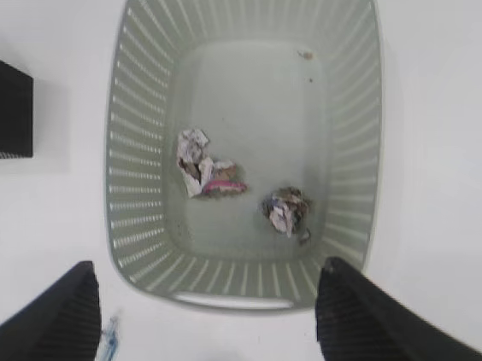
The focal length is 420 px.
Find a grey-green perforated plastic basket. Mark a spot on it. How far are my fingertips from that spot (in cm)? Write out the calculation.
Where the fingertips would meet: at (206, 271), depth ≈ 12.1 cm
Grey-green perforated plastic basket: at (275, 73), depth ≈ 32.7 cm
Ahead = object depth - fingertip depth = 32.7 - 12.1 = 20.6 cm
Right of the fingertips ≈ 5.2 cm
Down from the fingertips ≈ -11.1 cm
Total distance = √(ahead² + right² + down²) = √(20.6² + 5.2² + (-11.1)²) = 24.0 cm
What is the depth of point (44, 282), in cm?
34.6
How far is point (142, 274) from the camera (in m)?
0.261
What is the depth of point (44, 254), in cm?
34.7
